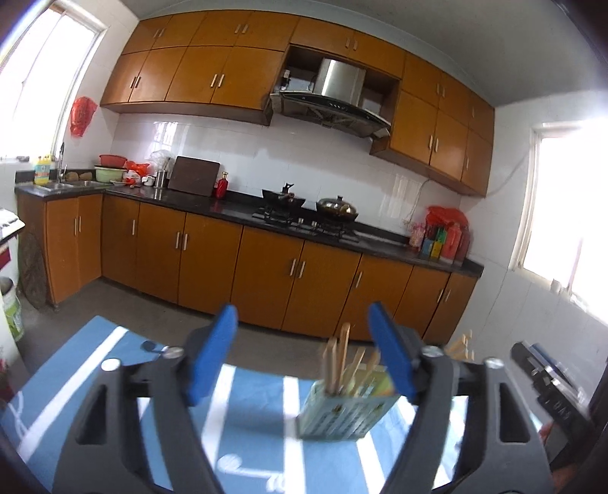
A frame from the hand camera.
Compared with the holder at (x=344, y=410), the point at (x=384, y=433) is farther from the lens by five centimetres.
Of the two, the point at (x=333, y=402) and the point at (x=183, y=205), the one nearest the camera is the point at (x=333, y=402).
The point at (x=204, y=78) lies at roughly one hundred twenty-six centimetres from the camera.
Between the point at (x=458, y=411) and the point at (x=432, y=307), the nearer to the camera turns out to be the point at (x=458, y=411).
